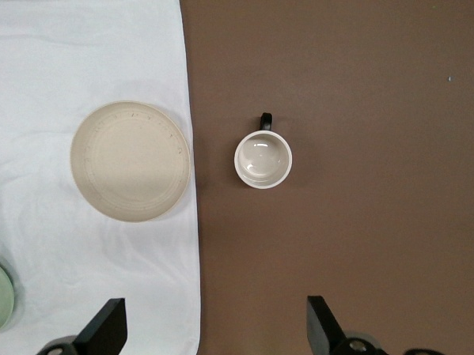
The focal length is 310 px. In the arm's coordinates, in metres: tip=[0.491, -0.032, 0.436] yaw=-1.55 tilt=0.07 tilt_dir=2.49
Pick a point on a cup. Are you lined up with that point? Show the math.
Cup: pixel (263, 153)
Going straight down, the gripper lands at: (238, 183)
Error right in the picture ~ 0.048 m
Error up in the picture ~ 0.056 m
Picture right, in the arm's axes = (cos(yaw), sin(yaw)) = (cos(-1.55), sin(-1.55)) = (0.021, -1.000)
Picture up, in the arm's axes = (-sin(yaw), cos(yaw)) = (1.000, 0.021)
Move = error right * picture right + error up * picture up = 0.048 * (0.021, -1.000) + 0.056 * (1.000, 0.021) = (0.057, -0.047) m
New position = tip + move = (0.491, -0.032) + (0.057, -0.047) = (0.548, -0.079) m
Length of the move = sqrt(0.057**2 + (-0.047)**2) = 0.074 m
Lined up (within 0.02 m)? 0.074 >= 0.02, so no
